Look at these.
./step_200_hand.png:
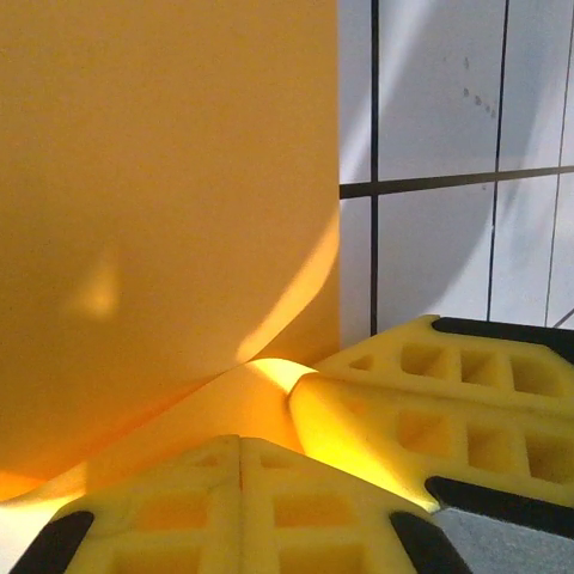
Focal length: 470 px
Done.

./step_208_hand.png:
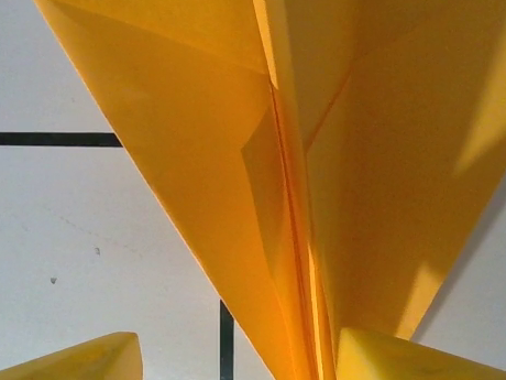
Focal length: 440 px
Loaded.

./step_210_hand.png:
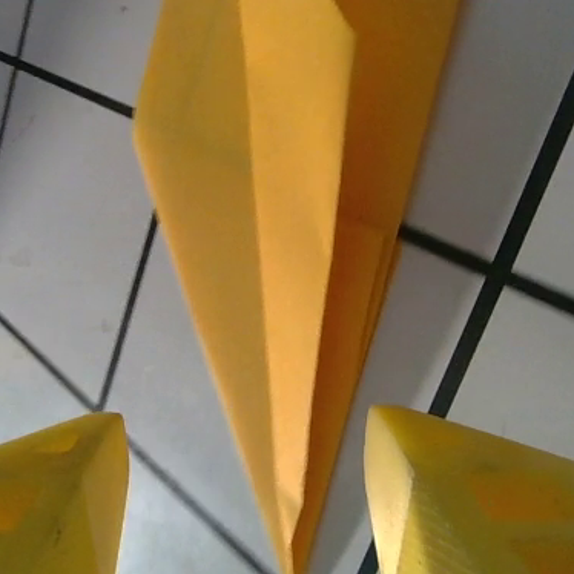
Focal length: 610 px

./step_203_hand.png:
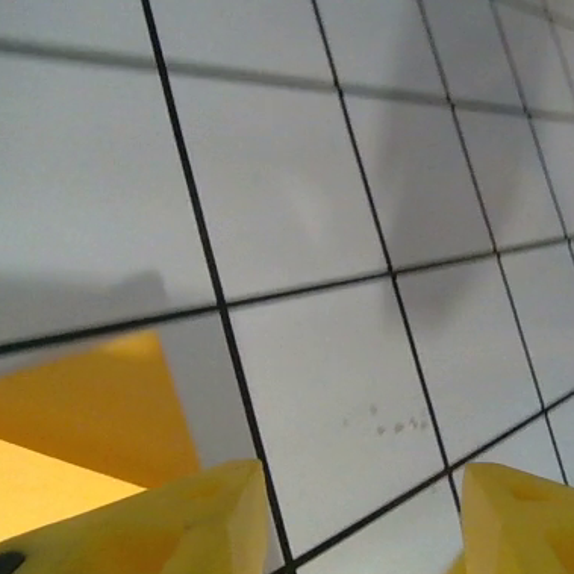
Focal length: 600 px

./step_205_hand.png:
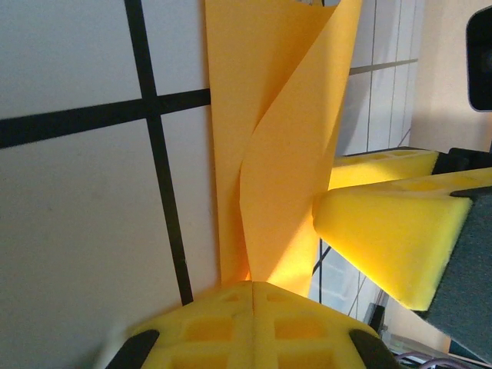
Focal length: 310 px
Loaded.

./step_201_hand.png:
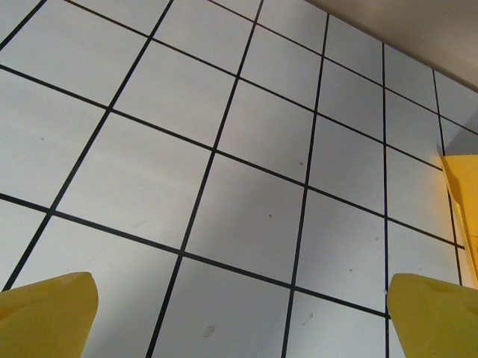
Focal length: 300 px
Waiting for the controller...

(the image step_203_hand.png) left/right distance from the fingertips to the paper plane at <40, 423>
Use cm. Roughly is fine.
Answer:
9 left
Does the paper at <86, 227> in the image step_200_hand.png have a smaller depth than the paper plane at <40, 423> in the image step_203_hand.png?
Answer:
Yes
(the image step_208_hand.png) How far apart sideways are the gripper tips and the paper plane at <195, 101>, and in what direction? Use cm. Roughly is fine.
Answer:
1 left
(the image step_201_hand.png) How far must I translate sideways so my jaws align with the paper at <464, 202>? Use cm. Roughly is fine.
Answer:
28 right
